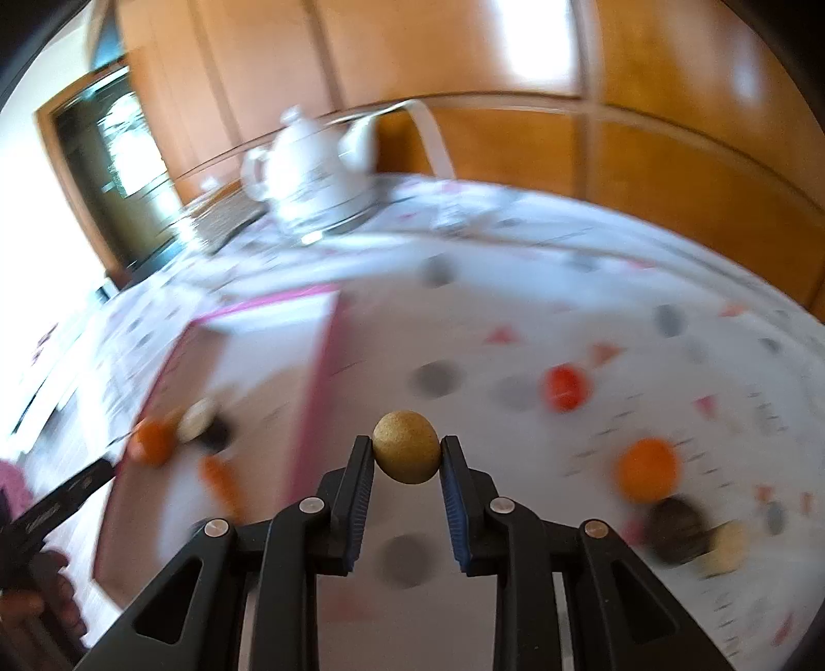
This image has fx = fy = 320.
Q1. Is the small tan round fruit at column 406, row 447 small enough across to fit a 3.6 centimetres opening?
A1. yes

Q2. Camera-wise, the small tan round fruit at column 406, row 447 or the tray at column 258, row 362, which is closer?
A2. The small tan round fruit is closer.

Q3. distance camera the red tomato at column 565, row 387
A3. Close to 17.8 centimetres.

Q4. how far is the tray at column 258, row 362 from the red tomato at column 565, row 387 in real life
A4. I'd say 24.6 centimetres.

